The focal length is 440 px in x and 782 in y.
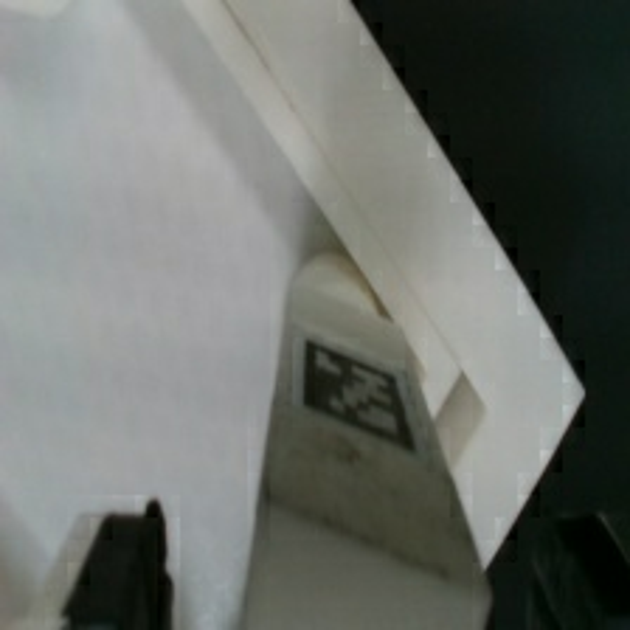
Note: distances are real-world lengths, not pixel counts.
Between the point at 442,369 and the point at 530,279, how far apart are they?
0.149ft

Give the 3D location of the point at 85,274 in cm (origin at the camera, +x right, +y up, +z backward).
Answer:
(-7.5, 0.6, -14.4)

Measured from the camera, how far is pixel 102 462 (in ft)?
0.50

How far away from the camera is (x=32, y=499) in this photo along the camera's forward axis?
0.15 m

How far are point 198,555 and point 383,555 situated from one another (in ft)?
0.38

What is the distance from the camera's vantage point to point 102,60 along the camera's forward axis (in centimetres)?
13.4

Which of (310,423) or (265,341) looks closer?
(310,423)

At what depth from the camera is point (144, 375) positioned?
14.8 cm

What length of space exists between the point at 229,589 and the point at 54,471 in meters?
0.06

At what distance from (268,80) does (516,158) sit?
0.08m

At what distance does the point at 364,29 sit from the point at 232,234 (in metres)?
0.06

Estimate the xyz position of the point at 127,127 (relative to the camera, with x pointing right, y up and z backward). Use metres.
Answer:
(-0.059, 0.031, -0.137)

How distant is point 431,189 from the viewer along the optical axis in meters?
0.11

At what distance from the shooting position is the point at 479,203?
0.468 feet

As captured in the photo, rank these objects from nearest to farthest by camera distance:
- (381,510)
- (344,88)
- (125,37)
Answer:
(381,510), (344,88), (125,37)

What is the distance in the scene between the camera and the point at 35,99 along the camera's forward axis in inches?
5.39

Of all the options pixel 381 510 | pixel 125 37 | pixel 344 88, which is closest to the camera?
pixel 381 510

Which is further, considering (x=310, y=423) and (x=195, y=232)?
(x=195, y=232)

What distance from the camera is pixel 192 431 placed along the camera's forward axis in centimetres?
15.0

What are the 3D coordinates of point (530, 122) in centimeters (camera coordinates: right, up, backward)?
(6.5, 3.3, -13.9)

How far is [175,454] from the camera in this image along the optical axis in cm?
15.1

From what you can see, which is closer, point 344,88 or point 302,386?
point 302,386

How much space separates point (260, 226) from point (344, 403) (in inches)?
2.69
